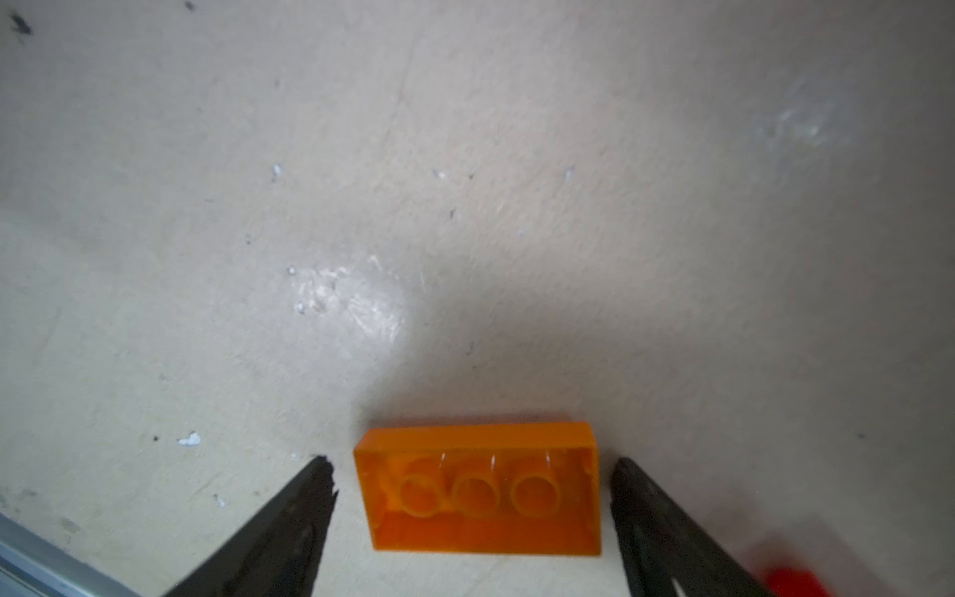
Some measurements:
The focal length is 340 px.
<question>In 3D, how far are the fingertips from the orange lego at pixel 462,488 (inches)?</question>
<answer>0.1</answer>
